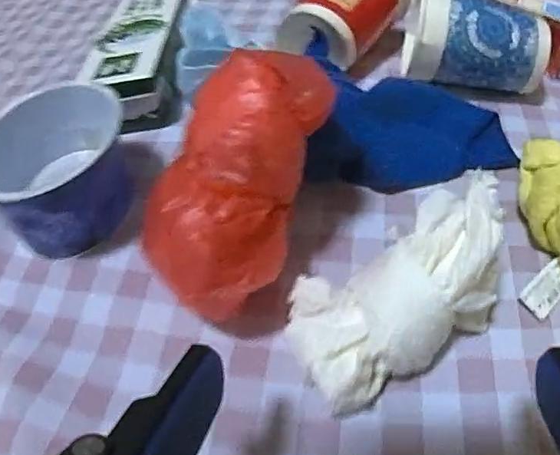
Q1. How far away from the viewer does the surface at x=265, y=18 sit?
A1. about 36.0 cm

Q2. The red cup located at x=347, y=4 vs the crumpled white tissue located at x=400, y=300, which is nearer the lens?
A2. the crumpled white tissue

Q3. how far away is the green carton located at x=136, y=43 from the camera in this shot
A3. about 27.4 cm

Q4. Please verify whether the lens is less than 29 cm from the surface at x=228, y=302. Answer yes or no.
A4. yes

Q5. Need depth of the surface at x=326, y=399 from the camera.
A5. about 15.2 cm

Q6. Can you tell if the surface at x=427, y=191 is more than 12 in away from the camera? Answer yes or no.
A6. no

